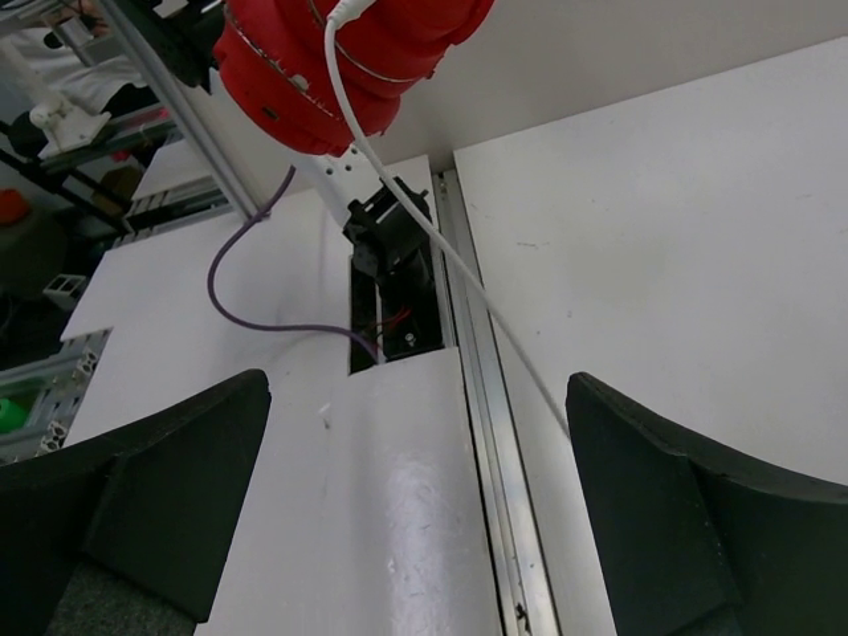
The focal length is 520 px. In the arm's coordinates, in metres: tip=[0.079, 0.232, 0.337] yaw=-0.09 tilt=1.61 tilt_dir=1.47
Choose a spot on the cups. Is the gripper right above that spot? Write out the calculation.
Cups: at (345, 60)
Where the gripper would land: (544, 624)
Offset right in the picture: about -0.016 m
Offset up in the picture: about 0.114 m
Picture right, in the arm's axes = (cos(yaw), sin(yaw)) = (cos(-0.09), sin(-0.09)) = (0.996, -0.090)
Picture up, in the arm's axes = (-sin(yaw), cos(yaw)) = (0.090, 0.996)
Move = offset right * picture right + offset up * picture up = -0.016 * (0.996, -0.090) + 0.114 * (0.090, 0.996) = (-0.006, 0.115) m
Target = tip + move = (0.079, 0.232) + (-0.006, 0.115) = (0.073, 0.347) m
Length of the move = sqrt((-0.006)^2 + 0.115^2) = 0.115 m
Lined up (within 0.02 m)? 0.115 >= 0.02, so no
